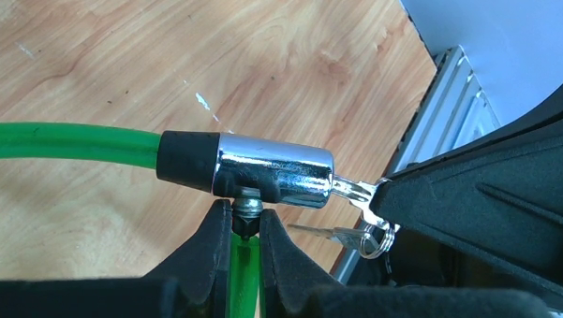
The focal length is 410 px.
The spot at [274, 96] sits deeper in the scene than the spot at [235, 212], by 7.9 inches.
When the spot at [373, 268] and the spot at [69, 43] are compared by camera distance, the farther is the spot at [373, 268].
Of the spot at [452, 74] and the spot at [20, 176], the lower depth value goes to the spot at [20, 176].
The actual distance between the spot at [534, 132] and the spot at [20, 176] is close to 9.2 inches.
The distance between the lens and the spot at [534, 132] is 5.9 inches.
